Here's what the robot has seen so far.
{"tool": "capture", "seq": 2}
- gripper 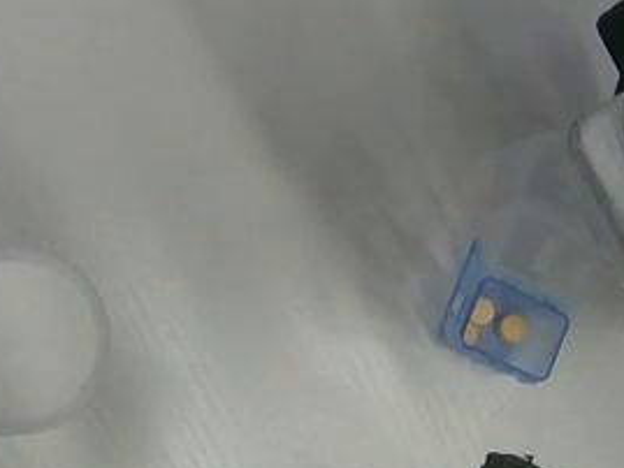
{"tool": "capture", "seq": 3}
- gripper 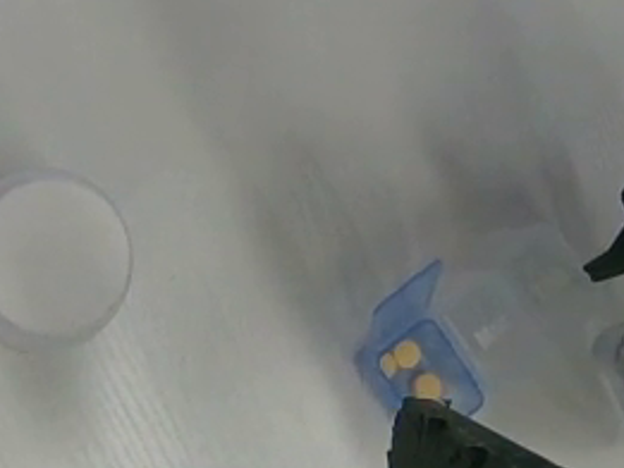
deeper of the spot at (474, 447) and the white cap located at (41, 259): the white cap located at (41, 259)
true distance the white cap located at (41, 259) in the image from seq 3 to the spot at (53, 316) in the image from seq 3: 0.014m
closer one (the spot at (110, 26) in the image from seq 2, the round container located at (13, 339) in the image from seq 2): the round container located at (13, 339) in the image from seq 2
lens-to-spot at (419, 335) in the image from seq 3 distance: 0.356m
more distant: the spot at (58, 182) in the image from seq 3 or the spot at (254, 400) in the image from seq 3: the spot at (254, 400) in the image from seq 3
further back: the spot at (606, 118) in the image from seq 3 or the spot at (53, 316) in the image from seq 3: the spot at (606, 118) in the image from seq 3
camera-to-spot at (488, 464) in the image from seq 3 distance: 0.115m
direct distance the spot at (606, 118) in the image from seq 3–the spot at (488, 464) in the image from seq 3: 0.300m
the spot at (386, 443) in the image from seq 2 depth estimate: 0.330m
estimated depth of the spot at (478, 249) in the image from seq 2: 0.350m
